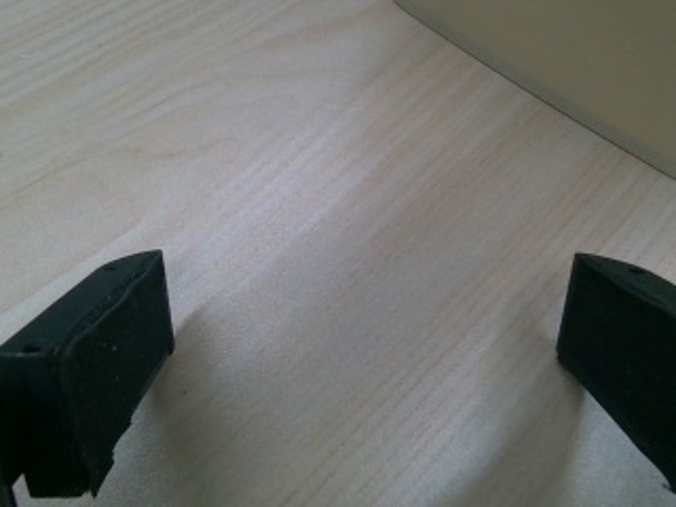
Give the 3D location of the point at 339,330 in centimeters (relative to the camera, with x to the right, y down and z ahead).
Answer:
(0.0, 2.0, 12.2)

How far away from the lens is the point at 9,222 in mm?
131

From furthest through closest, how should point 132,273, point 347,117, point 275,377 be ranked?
1. point 347,117
2. point 275,377
3. point 132,273

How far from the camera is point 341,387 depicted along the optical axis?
115 millimetres

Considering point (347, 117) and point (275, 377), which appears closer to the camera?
point (275, 377)

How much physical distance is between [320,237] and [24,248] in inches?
3.32

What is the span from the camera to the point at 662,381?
72mm

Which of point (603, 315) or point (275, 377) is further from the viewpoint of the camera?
point (275, 377)

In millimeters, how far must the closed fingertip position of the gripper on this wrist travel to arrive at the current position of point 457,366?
32

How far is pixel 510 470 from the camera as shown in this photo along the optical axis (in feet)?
0.36

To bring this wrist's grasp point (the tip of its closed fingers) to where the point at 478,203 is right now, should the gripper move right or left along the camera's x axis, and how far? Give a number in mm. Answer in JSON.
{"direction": "right", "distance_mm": 36}

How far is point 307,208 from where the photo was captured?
0.14m

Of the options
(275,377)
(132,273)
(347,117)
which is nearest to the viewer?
(132,273)

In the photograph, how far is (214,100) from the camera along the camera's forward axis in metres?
0.15

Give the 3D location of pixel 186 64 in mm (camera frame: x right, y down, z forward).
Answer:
(-54, -67, 161)

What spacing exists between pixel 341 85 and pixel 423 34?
0.136ft

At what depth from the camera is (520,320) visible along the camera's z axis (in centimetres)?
12.5

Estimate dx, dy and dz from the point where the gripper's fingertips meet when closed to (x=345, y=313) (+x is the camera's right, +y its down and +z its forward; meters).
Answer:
(-0.005, 0.009, 0.010)

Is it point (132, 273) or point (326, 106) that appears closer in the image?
point (132, 273)

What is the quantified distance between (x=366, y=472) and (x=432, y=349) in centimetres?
3.4

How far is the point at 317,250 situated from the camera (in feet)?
0.43

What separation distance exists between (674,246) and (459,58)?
0.09 m

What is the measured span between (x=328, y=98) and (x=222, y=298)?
0.08 m

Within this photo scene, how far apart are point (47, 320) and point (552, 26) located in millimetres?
158

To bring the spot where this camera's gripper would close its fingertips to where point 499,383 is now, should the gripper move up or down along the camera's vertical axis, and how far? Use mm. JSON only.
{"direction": "down", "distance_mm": 26}

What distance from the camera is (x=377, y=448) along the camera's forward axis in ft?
0.36

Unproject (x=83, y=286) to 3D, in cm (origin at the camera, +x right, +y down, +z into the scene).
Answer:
(-4.5, 0.6, 7.9)
